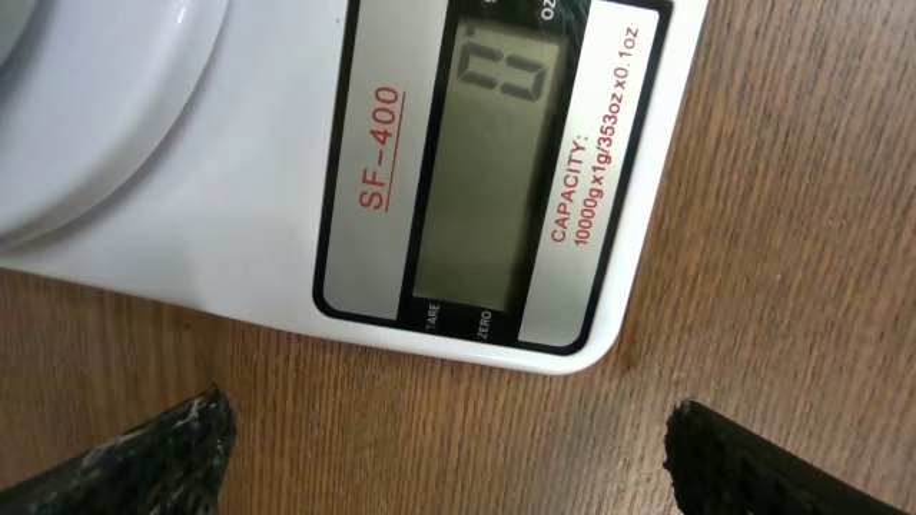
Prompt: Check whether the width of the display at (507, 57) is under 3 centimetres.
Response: yes

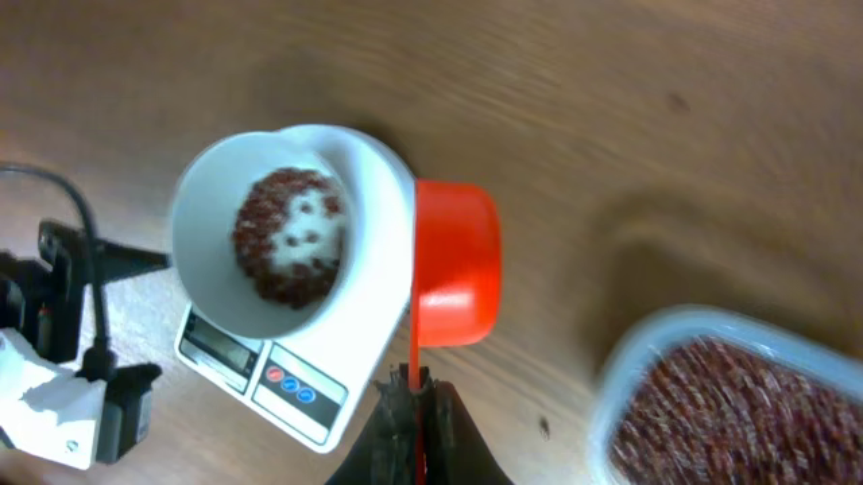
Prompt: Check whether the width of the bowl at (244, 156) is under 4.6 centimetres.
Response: no

